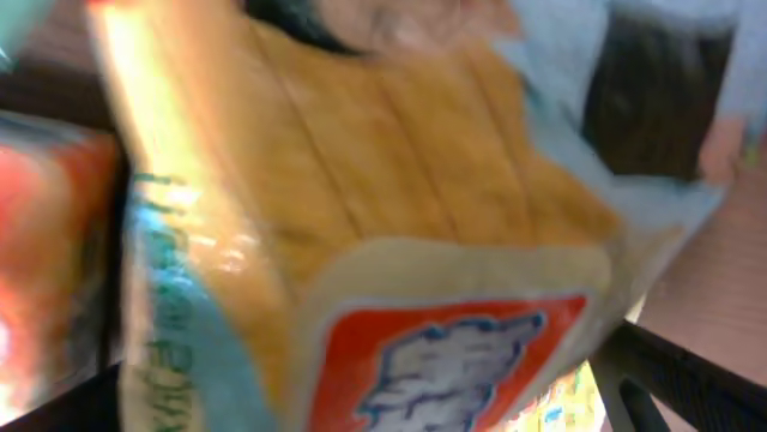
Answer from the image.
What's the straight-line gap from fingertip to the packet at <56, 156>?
I'd put it at 77 mm.

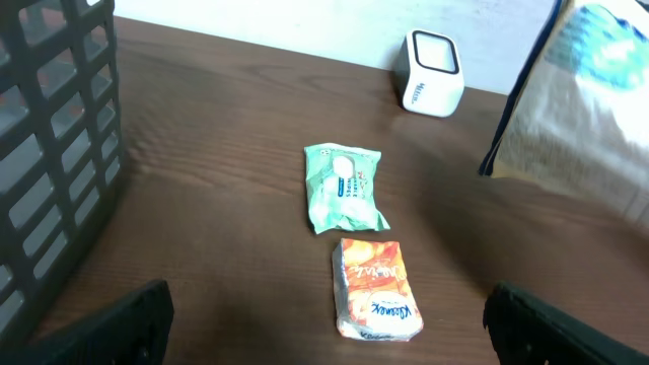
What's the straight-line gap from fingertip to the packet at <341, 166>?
I'd put it at 227 mm.

